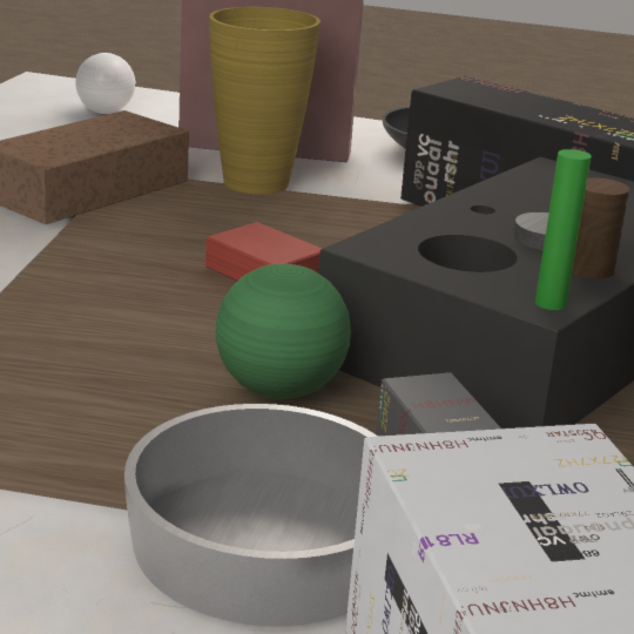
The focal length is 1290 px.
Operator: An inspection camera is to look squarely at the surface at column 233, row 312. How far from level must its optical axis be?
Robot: ~28°.
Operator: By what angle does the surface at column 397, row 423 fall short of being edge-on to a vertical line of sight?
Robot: ~0°.
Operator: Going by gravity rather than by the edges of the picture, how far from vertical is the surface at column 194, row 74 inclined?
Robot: ~0°.
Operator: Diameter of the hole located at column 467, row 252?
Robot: ~43 mm.
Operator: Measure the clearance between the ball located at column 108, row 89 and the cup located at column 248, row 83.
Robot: ~136 mm.
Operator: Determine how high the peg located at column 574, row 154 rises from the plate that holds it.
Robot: ~62 mm.
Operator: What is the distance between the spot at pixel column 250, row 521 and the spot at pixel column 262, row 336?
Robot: ~86 mm.
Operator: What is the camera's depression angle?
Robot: ~25°.
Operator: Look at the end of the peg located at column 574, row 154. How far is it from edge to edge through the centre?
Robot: ~12 mm.
